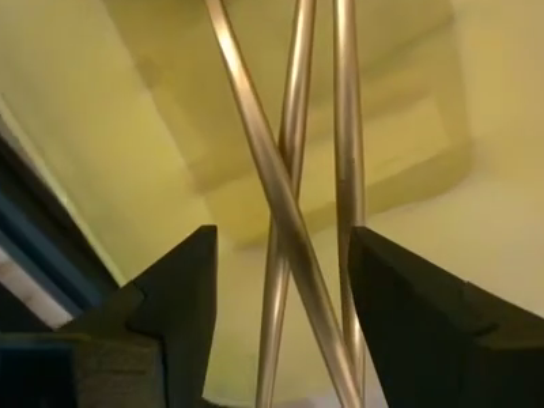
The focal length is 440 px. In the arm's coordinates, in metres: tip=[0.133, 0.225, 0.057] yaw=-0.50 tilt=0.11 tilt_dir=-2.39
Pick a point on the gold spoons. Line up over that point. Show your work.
Gold spoons: at (284, 177)
Spot straight below the gripper: (284, 230)
Gap right in the picture ≈ 0.000 m
Gap up in the picture ≈ 0.011 m
Picture right, in the arm's axes = (cos(yaw), sin(yaw)) = (cos(-0.50), sin(-0.50)) = (0.878, -0.479)
Picture up, in the arm's axes = (-sin(yaw), cos(yaw)) = (0.479, 0.878)
Move = gap right × picture right + gap up × picture up = 0.000 × (0.878, -0.479) + 0.011 × (0.479, 0.878) = (0.005, 0.010) m
Target = tip + move = (0.133, 0.225) + (0.005, 0.010) = (0.138, 0.235) m
Distance to move = √(0.005² + 0.010²) = 0.011 m
Lined up already (within 0.02 m)? 0.011 < 0.02, so yes
